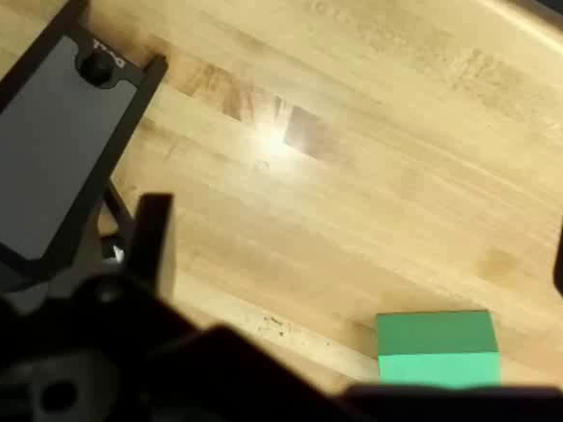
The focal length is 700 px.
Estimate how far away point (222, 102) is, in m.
0.410
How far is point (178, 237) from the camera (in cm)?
47.0
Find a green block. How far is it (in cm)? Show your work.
Pixel: (437, 348)
Endpoints: (378, 352), (497, 348)
Span in pixels = sqrt((497 - 378)^2 + (352 - 348)^2) = 119 px
Physical span: about 7.5 cm
Distance = focal length * physical span / span in pixels = 700 * 7.5 / 119 = 44.1 cm
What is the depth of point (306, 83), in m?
0.395
